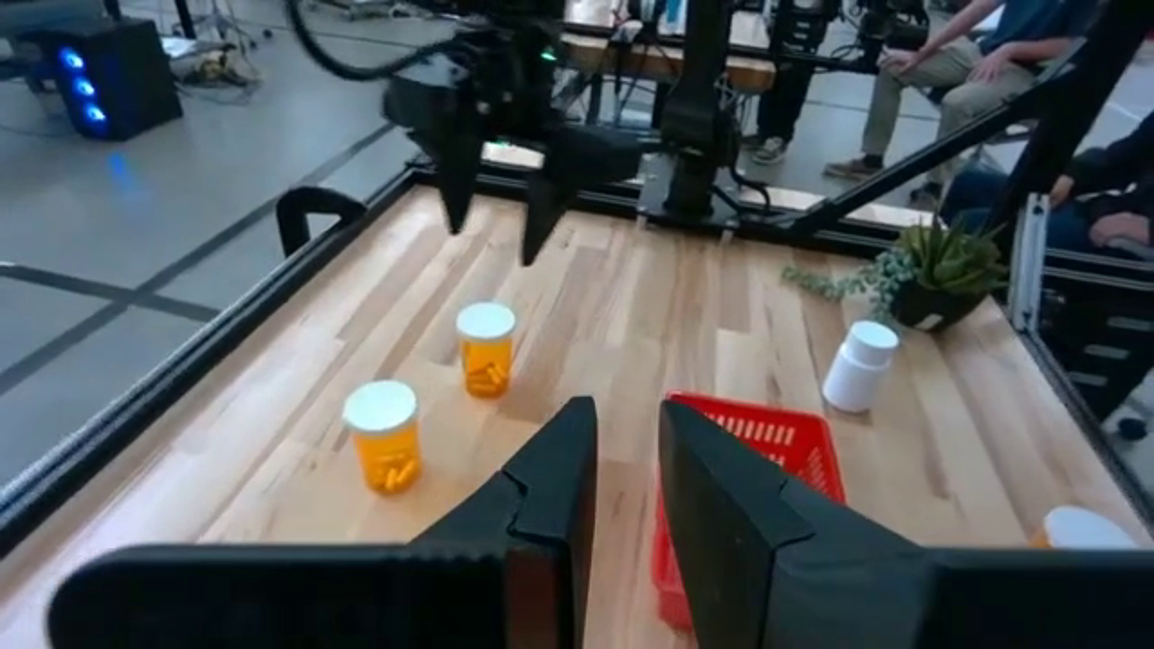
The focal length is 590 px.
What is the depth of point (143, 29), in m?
2.811
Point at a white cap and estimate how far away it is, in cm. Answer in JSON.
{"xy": [383, 402], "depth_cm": 36.9}
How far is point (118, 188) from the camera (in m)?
2.453
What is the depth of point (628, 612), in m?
0.343
